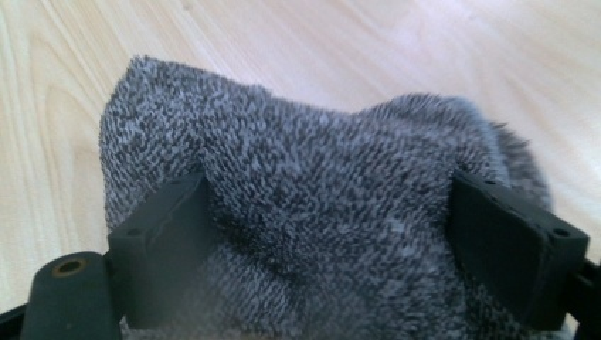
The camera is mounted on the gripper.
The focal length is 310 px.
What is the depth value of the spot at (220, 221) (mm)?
about 91 mm
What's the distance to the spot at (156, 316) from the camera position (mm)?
about 66 mm
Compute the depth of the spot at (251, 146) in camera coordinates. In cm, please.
about 8.9 cm
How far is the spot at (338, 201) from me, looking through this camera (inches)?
about 3.4 in
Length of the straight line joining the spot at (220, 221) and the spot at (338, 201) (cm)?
about 3.5 cm
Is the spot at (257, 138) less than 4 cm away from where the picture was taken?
no
